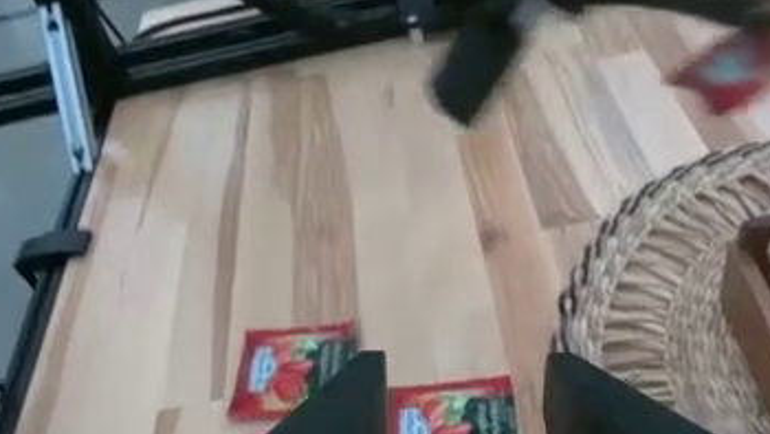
How far past the fingertips, in the pointing direction, is the red tea sachet located at 452,426? Tell me briefly. About 243 mm, forward only.
